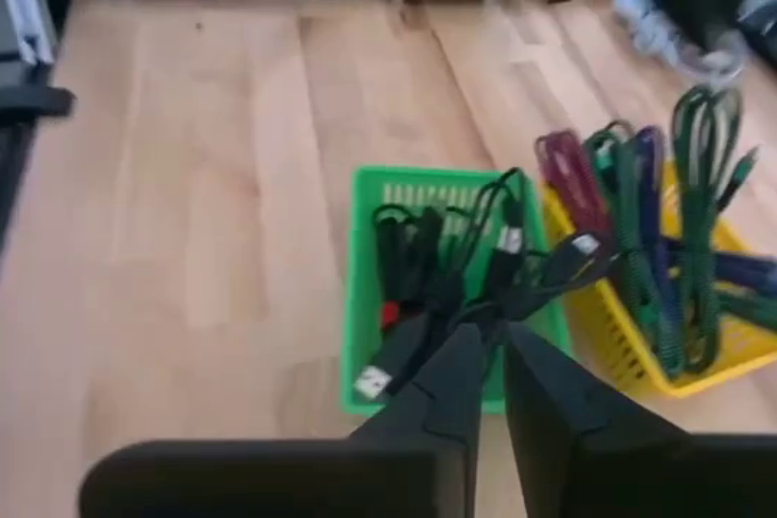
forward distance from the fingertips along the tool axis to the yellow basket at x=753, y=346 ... 0.139 metres
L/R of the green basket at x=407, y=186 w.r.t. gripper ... left
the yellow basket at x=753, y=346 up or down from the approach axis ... down
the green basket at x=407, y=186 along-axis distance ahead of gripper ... 0.194 metres
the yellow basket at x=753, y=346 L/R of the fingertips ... right
